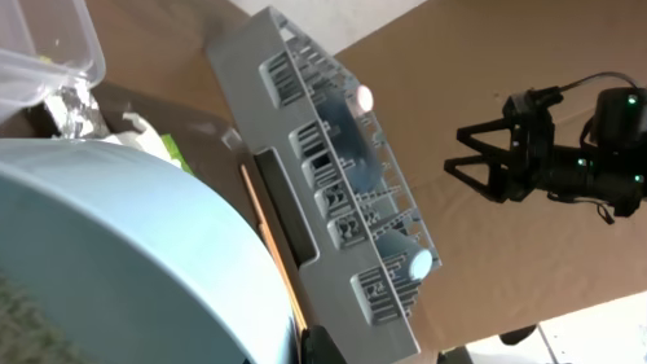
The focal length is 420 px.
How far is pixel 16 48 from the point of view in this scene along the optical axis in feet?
0.678

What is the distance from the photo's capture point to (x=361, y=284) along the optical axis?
1.646 feet

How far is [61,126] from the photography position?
24.9cm

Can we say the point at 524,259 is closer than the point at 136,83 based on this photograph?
No

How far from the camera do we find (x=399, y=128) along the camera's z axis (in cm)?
110.1

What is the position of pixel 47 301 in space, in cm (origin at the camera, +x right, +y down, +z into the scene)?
(-8.0, 3.4, 11.5)

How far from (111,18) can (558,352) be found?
4.271m

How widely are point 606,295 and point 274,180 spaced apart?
85.6 centimetres

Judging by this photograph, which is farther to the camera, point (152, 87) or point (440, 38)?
point (440, 38)

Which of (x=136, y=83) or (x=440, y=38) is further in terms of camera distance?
(x=440, y=38)

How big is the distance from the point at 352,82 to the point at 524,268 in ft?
1.952

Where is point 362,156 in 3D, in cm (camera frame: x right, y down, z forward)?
(5.9, -3.9, 65.1)

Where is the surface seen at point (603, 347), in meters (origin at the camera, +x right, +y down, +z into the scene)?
(2.308, 1.371, 3.537)

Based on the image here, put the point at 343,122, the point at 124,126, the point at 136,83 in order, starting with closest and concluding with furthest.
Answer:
the point at 124,126
the point at 136,83
the point at 343,122

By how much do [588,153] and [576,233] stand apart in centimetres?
57.2

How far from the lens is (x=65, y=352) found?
4.54 inches

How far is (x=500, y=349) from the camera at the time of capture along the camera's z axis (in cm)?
386.3

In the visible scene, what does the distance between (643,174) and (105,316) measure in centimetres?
54.3

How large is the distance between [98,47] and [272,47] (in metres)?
0.348

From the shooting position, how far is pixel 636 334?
3.458 metres

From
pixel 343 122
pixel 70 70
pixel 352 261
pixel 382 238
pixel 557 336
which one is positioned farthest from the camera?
pixel 557 336

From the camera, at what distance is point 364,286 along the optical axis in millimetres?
502

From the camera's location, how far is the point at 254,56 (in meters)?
0.532
